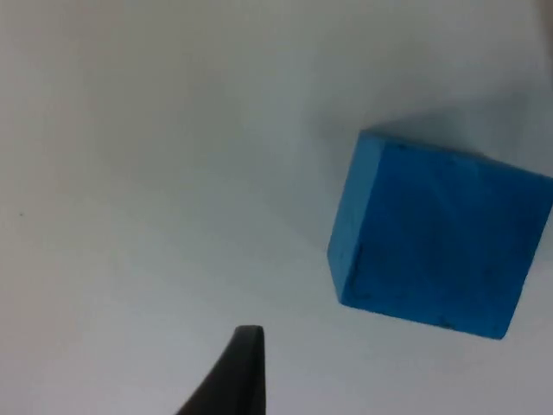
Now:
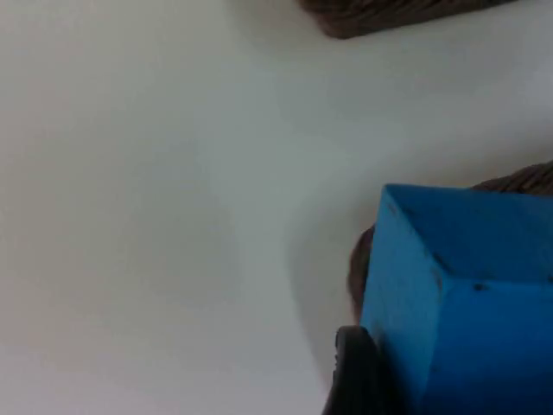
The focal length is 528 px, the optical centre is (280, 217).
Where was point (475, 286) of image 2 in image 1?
on the gripper
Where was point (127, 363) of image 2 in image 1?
[238, 45]
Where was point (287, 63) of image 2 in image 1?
out of view
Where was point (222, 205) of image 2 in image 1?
out of view
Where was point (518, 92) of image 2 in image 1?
out of view
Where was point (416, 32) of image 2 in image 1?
out of view
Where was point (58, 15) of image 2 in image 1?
out of view
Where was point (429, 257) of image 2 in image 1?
on the gripper
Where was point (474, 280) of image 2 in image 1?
on the gripper
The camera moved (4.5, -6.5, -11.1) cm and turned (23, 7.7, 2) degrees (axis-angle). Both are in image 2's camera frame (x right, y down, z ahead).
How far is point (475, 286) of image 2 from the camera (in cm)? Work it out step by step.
Same point in image 1: it moves with the camera, so can't triangulate
Depth ~ 7.9 cm
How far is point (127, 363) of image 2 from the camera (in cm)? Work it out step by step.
Same point in image 1: (238, 45)
Lens distortion: small
With the camera's turn undone = (238, 45) rotated by (-23, -7.7, -2) degrees = (166, 265)
Parallax in y = 265 - 363 = -98 px
Pixels from centre = 265 - 217 = 48 px
Depth = (focal length * move down - pixels from centre * move ahead) / parallax = (528 * (-6.5) - 48 * (-11.1)) / (-98) = (-3432 - (-532.8)) / (-98) = -2899.2 / (-98) = 29.6 cm
